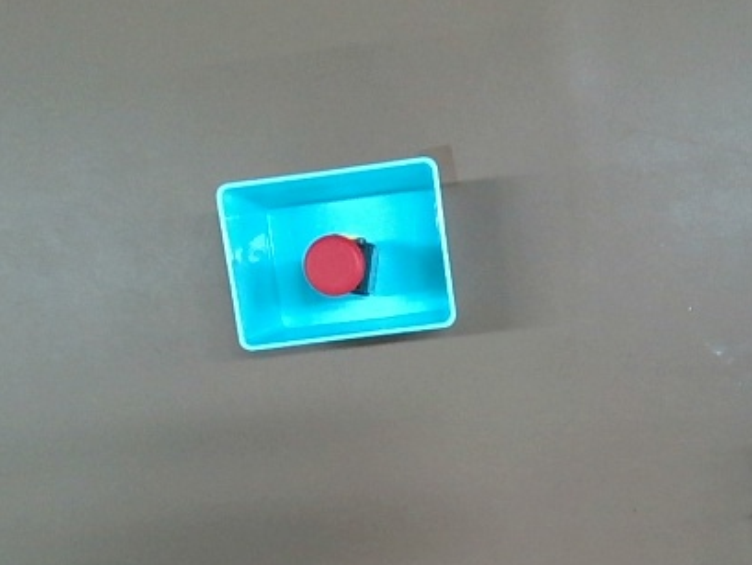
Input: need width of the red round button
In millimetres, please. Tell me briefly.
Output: Maybe 39 millimeters.
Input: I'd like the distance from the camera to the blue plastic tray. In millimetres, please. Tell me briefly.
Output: About 520 millimeters.
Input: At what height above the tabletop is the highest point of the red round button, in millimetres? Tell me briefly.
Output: It reaches 82 millimeters.
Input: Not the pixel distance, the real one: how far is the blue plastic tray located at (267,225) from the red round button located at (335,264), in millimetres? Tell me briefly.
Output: It comes to 104 millimeters.
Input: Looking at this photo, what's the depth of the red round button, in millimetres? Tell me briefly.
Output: 448 millimeters.
